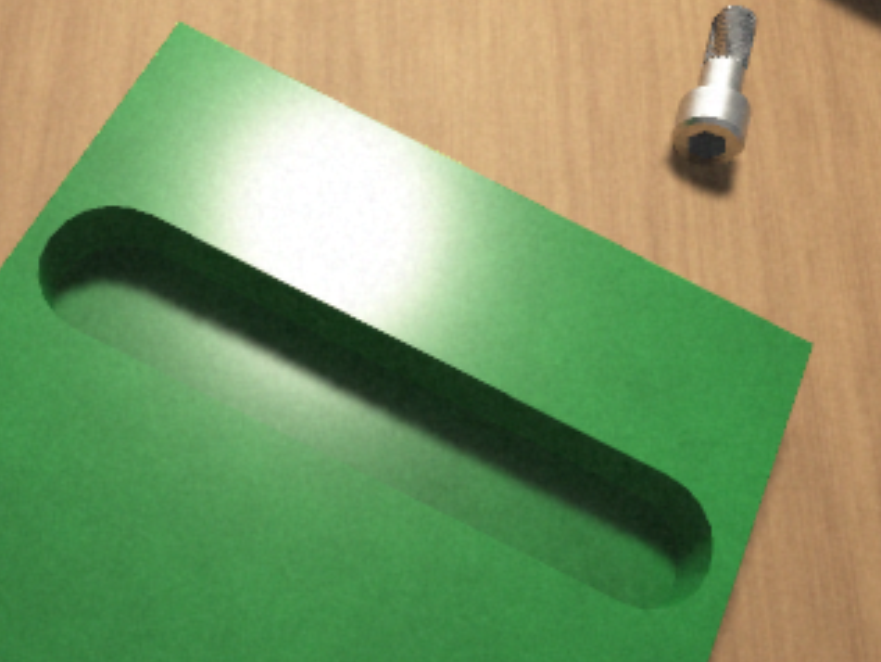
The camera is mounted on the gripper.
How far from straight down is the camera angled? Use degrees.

26

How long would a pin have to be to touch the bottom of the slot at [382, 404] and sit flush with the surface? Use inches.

1

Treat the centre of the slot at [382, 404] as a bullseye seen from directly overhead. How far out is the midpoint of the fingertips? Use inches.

4

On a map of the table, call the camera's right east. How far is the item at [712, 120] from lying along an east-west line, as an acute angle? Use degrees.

73

